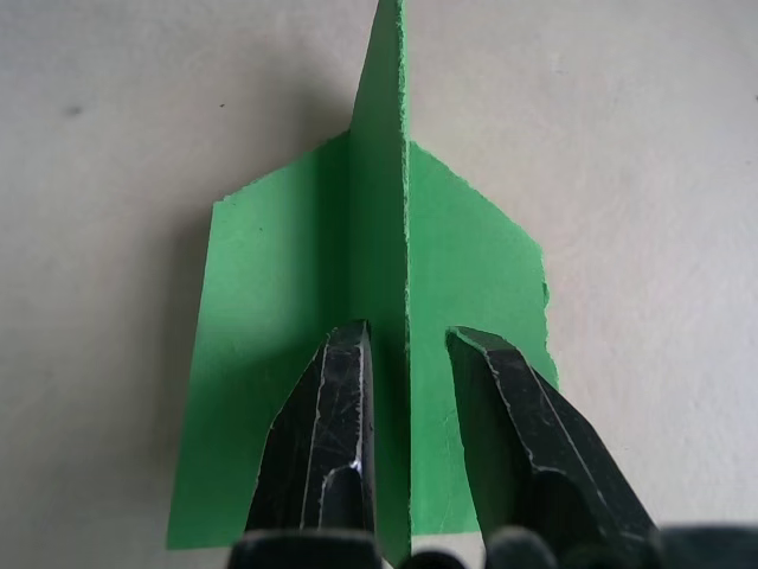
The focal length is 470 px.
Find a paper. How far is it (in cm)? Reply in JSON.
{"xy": [432, 236], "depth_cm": 13.7}
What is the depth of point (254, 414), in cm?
10.9
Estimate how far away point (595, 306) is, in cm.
14.2
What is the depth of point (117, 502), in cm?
11.2
